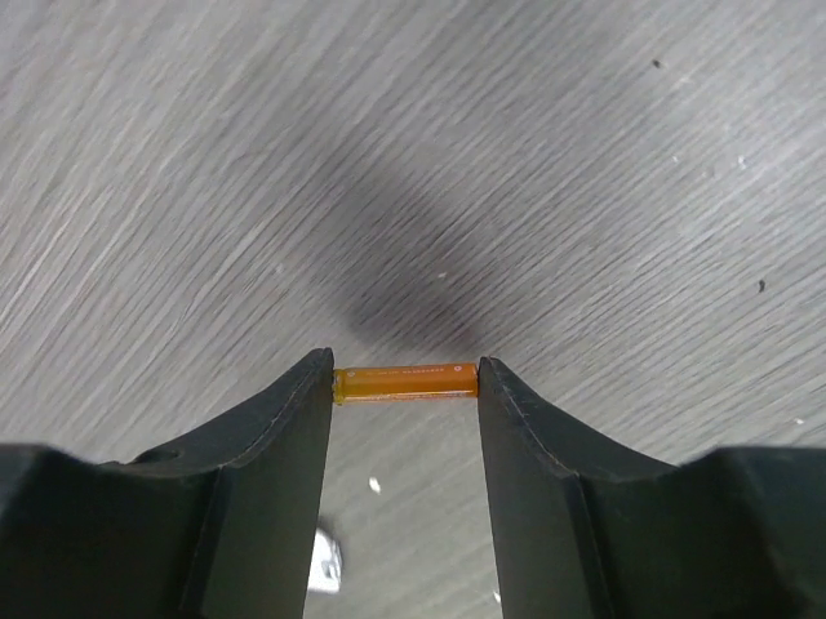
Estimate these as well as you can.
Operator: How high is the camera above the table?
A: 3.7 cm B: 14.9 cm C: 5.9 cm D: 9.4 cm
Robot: B
